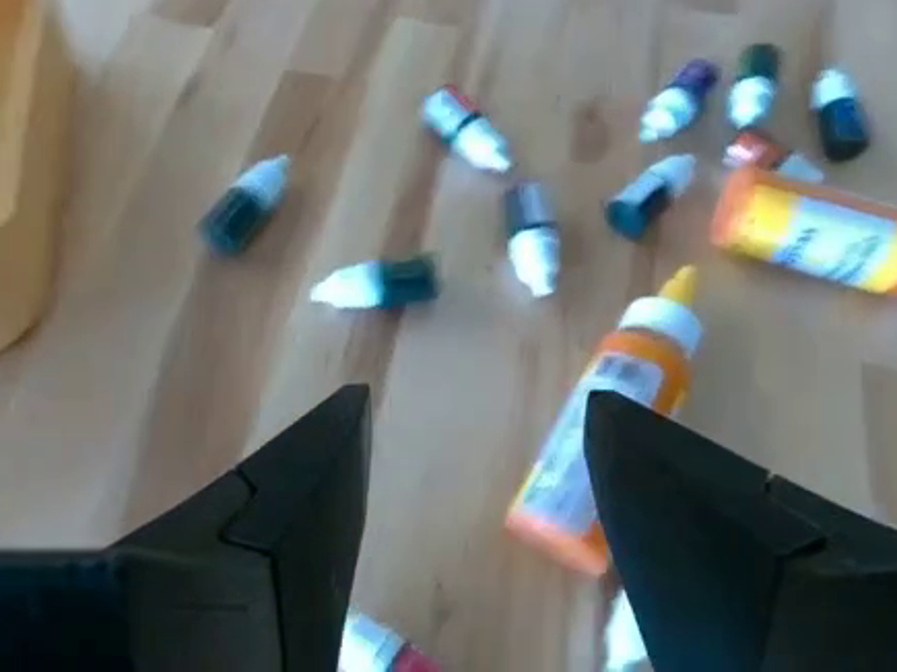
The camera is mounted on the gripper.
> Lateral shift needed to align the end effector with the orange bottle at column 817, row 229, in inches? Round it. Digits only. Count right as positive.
6
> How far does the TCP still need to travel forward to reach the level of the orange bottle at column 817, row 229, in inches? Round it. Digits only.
6
